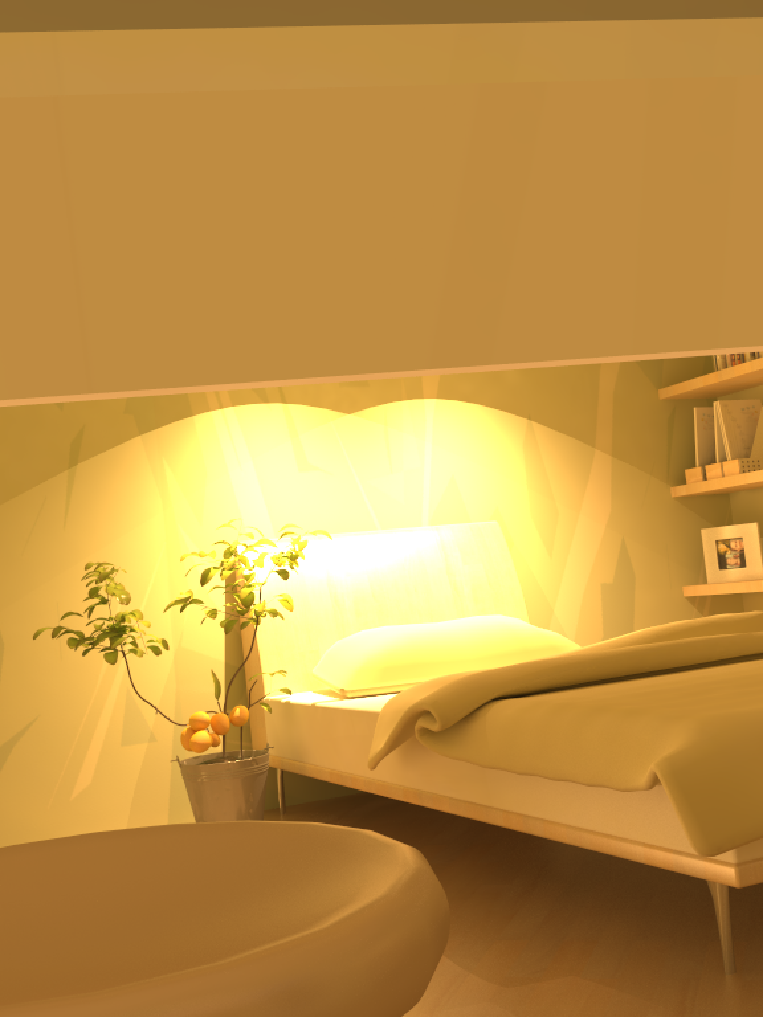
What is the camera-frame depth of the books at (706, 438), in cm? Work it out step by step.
Edges: (701, 406), (704, 479)
Physical size across the line of sight ≈ 29.1 cm
Size in the image = √((704 - 701)² + (479 - 406)²) = 73 px
Focal length ≈ 1170 px
Depth = focal length × physical size / size in the image = 1170 × 29.1 / 73 = 466.4 cm
